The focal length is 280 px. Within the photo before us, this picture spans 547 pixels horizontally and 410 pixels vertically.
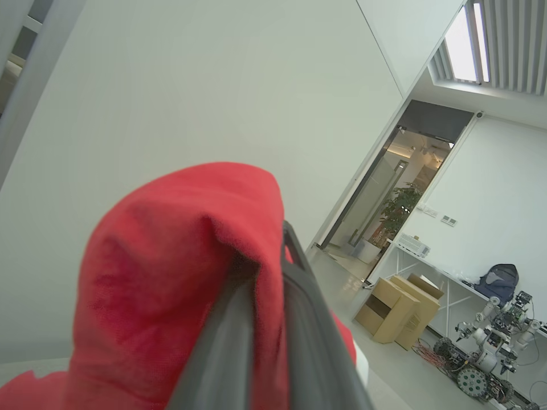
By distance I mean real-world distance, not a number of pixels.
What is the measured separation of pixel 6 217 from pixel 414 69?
4.300ft

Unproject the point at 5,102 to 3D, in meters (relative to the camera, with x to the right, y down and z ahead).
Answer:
(-0.417, -0.160, 0.399)

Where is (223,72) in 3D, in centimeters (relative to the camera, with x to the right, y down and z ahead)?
(-10.8, -28.9, 59.9)

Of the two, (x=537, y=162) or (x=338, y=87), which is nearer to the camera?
(x=338, y=87)

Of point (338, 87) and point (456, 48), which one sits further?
point (456, 48)

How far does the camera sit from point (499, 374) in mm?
2454

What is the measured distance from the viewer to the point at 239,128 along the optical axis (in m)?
0.695

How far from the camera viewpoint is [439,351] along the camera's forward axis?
9.080ft

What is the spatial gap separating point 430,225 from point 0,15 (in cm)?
402.0

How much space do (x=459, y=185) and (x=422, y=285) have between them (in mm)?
1624

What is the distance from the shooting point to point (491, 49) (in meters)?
2.677

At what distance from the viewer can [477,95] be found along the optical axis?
336.2 cm

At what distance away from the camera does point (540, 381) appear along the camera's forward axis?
2468mm

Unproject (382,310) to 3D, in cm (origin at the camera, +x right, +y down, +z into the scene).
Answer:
(85.6, 83.3, 225.4)

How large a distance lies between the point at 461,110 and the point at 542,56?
4.550 feet

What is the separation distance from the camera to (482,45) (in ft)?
8.851

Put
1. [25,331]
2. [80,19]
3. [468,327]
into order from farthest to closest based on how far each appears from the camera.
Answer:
1. [468,327]
2. [25,331]
3. [80,19]

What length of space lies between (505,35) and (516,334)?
2.685 m

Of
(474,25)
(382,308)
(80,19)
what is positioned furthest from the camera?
(474,25)

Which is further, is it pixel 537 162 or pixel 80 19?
pixel 537 162

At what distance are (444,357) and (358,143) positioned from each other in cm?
264.3

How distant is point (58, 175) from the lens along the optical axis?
491 mm

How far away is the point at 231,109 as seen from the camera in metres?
0.654
